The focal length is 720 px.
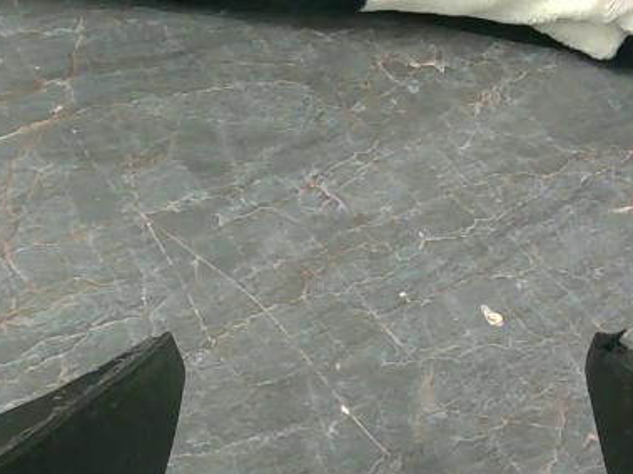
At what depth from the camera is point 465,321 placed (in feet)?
0.872

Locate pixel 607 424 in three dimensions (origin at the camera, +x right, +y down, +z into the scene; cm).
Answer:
(5.5, 3.6, 13.1)

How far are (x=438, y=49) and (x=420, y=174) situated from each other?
0.305 feet

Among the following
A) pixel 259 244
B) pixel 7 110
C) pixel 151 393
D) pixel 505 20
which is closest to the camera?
pixel 151 393

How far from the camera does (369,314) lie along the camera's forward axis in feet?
0.859

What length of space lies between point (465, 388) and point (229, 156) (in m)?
0.134

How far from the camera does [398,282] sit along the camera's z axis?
0.273 meters

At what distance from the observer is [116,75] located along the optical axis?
322 mm

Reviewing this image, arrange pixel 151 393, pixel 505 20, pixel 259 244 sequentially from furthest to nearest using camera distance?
pixel 505 20, pixel 259 244, pixel 151 393

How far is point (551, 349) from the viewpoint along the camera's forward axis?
0.863ft

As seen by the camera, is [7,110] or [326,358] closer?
[326,358]

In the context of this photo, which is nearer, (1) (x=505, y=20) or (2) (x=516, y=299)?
(2) (x=516, y=299)

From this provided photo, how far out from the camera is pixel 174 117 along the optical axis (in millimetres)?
311

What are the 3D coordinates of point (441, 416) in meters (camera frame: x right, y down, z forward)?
(0.043, 0.061, 0.239)

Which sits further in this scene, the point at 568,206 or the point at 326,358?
the point at 568,206

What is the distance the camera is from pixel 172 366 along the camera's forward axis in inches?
5.78

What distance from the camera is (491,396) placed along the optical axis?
0.247 m

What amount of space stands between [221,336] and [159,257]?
0.129 ft

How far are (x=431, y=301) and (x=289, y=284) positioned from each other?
0.054 m

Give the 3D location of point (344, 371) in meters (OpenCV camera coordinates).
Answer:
(0.010, 0.046, 0.246)

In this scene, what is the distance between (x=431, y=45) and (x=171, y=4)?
0.129 m

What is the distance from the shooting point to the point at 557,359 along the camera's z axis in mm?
260

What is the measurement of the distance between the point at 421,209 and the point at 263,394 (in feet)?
0.353
